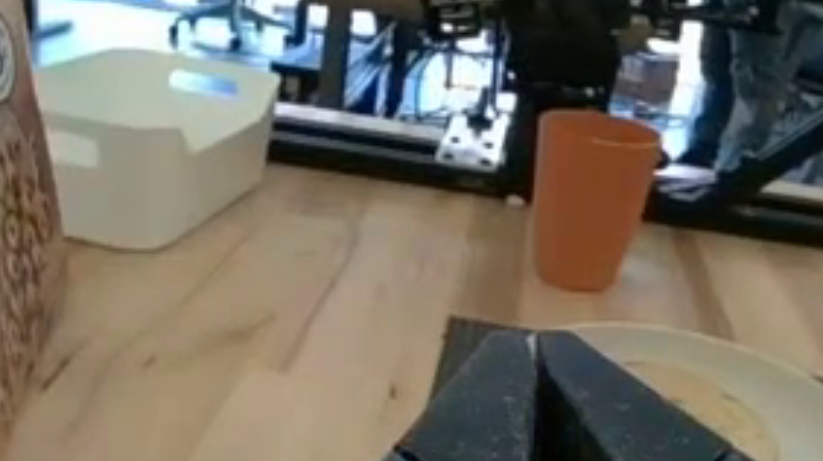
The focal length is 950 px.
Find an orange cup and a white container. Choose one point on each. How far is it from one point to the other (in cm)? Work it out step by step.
Orange cup: pixel (599, 153), depth ≈ 56.6 cm
White container: pixel (126, 97), depth ≈ 70.1 cm
Difference in the image plane ≈ 33.2 cm
Depth difference = 70.1 - 56.6 = 13.5 cm
Total distance = sqrt(difference in the image plane^2 + depth difference^2) = sqrt(33.2^2 + 13.5^2) = 35.8 cm
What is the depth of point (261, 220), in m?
0.651
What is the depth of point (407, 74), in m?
3.248
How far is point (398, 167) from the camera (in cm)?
76.7
